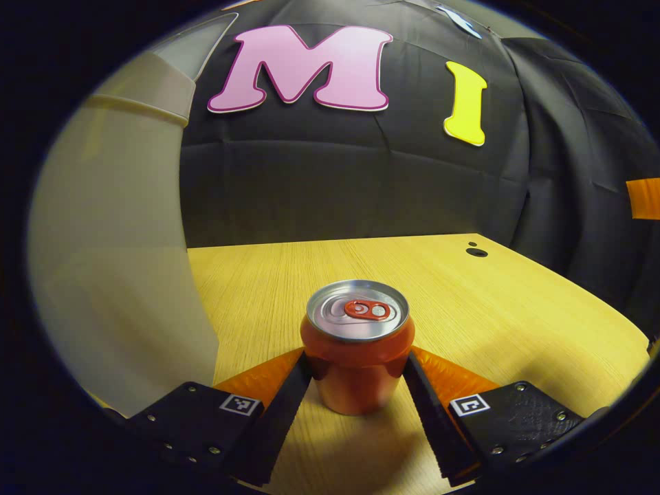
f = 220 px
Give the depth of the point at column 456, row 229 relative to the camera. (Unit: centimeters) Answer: 53.8 cm
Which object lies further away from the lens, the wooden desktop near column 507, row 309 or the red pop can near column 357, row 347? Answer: The wooden desktop
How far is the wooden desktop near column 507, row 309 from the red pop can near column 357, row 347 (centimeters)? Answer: 29.7 cm
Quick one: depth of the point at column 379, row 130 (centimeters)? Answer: 38.2 cm
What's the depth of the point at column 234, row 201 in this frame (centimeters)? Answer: 41.7 cm
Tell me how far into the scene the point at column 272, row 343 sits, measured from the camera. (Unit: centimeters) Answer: 21.3 cm
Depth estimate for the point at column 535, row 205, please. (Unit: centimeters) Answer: 49.4 cm
